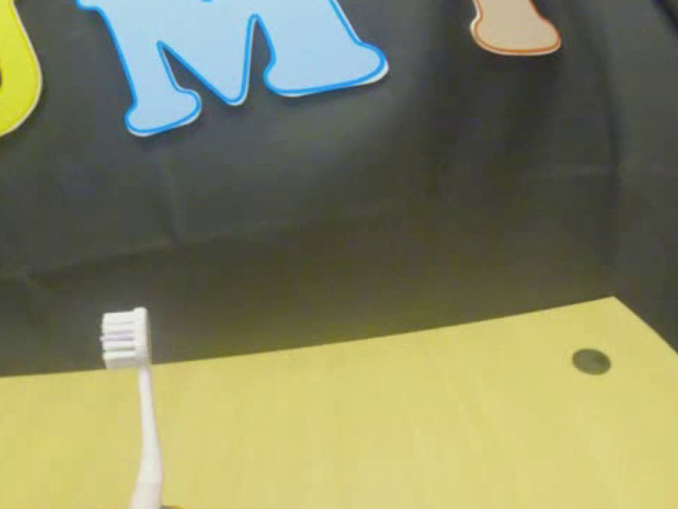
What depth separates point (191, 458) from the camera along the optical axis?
421mm

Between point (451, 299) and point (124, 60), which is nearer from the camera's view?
point (124, 60)

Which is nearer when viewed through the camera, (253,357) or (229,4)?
(229,4)

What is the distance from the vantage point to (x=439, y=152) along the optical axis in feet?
1.863

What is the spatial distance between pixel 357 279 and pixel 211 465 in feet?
1.119

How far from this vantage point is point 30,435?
1.466 feet

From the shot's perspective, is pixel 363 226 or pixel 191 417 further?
pixel 363 226

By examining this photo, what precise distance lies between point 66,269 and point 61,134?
10.09 inches

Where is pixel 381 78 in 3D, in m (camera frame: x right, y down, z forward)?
(0.073, -0.240, 0.532)

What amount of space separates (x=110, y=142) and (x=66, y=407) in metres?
0.441

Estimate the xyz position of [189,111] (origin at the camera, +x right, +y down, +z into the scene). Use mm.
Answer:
(-179, -220, 563)

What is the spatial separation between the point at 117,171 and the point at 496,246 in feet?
1.786

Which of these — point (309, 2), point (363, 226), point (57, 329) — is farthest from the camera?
point (57, 329)

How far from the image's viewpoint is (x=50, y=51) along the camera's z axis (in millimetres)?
519

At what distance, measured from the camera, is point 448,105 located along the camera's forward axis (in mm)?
543

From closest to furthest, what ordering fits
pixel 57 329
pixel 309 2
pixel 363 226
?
pixel 309 2 < pixel 363 226 < pixel 57 329

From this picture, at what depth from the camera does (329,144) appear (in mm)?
570

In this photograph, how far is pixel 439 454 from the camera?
407 mm

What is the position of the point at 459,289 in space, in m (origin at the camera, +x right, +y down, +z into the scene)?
(0.177, 0.048, 0.642)

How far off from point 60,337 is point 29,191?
12.26 inches

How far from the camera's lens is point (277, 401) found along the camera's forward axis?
1.718 ft

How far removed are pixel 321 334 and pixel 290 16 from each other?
497mm

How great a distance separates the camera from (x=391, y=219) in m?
0.605
